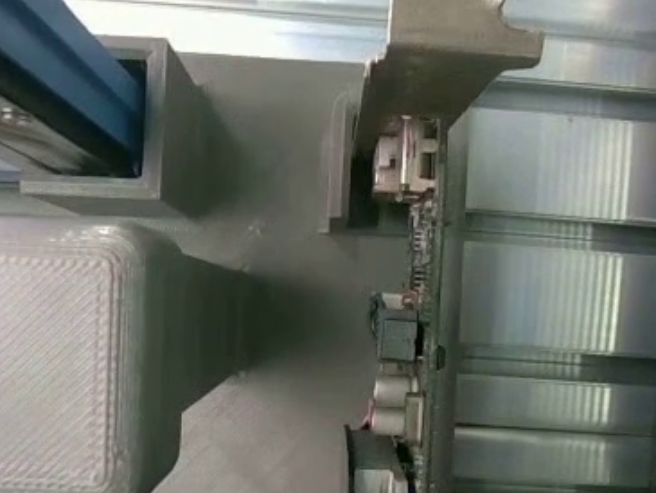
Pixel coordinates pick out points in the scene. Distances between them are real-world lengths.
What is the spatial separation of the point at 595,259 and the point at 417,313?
3.81 inches

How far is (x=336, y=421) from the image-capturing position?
203mm

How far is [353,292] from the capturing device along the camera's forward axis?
206 millimetres

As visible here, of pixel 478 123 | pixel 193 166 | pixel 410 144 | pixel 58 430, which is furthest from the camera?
pixel 478 123

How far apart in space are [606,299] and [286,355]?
0.319 ft

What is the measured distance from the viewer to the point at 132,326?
6.6cm

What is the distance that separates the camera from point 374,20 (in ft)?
0.713

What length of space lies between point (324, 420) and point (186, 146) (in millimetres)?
85

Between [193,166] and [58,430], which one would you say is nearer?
[58,430]

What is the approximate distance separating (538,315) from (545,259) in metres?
0.017

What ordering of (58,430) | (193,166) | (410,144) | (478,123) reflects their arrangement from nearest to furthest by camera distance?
1. (58,430)
2. (410,144)
3. (193,166)
4. (478,123)

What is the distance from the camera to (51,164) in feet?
0.535

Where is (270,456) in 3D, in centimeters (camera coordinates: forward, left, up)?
(20.3, 1.7, -6.1)

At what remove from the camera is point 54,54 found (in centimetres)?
12.5

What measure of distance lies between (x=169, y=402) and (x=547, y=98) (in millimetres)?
175

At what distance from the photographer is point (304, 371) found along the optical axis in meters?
0.204

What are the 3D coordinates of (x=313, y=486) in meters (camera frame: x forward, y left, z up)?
(0.202, 0.004, -0.070)

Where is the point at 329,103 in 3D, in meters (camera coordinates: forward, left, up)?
(0.210, -0.001, 0.041)

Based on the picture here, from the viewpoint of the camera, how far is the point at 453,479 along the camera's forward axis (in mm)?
207

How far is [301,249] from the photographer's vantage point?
20.7 cm

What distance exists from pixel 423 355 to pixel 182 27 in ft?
0.439

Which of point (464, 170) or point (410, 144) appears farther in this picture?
point (464, 170)
